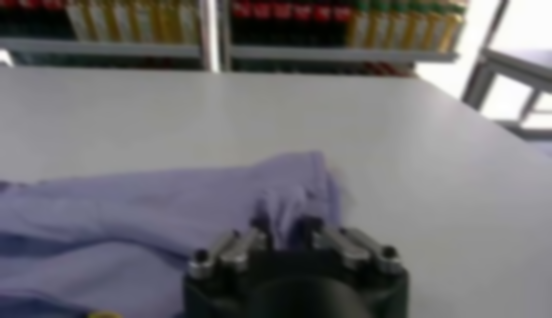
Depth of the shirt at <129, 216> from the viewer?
Roughly 8.4 inches.

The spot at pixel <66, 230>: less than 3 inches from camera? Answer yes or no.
No

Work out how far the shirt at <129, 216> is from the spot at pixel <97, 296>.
I'd say 2.2 inches.

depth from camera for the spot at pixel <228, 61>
It's 40.4 inches away.

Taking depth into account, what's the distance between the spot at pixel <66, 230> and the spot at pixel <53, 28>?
About 43.9 inches apart.

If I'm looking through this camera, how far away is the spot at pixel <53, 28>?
Approximately 38.6 inches.

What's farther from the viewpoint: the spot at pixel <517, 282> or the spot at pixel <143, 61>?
The spot at pixel <143, 61> is farther.

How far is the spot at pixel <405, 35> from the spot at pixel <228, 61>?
Somewhere around 26.4 inches.

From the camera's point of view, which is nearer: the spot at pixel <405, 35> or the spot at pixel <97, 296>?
The spot at pixel <97, 296>, I think.

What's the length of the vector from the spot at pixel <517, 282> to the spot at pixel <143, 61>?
About 53.7 inches apart.

